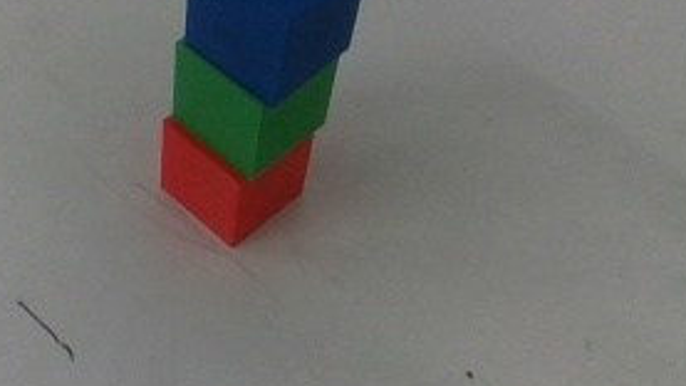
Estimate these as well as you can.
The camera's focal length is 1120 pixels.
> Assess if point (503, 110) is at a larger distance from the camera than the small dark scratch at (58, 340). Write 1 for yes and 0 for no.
1
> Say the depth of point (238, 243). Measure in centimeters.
52.0 centimeters.
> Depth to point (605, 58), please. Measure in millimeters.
638 millimeters.
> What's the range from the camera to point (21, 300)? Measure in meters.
0.481 meters.
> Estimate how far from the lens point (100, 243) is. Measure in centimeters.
50.6 centimeters.
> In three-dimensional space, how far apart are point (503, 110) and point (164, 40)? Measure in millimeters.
183 millimeters.
